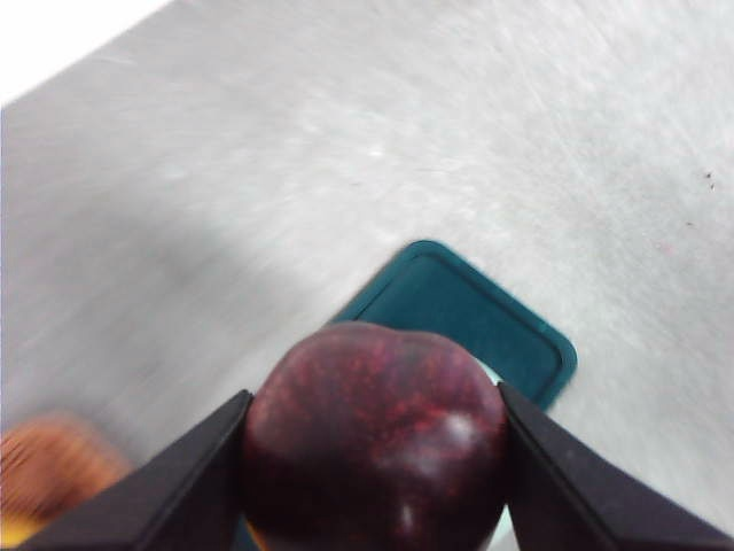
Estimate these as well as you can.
Which is farther out, the dark tray at (x=459, y=303) or the plum at (x=377, y=441)? Format: JSON -> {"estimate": "dark tray"}
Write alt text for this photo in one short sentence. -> A gripper holds a dark red, plum-like object in front of a dark teal tray on a pale grey surface.
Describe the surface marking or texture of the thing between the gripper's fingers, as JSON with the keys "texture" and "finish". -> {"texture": "mottled with fine speckles", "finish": "glossy"}
Estimate how far from the lens pixel (x=699, y=175) is. Give it in millimeters. A rough figure will do. Format: JSON -> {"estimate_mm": 483}
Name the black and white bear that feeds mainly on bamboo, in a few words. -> the giant panda
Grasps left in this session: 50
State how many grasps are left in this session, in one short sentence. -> There are 50 grasps left in this session.
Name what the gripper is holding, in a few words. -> a dark red, plum-like object
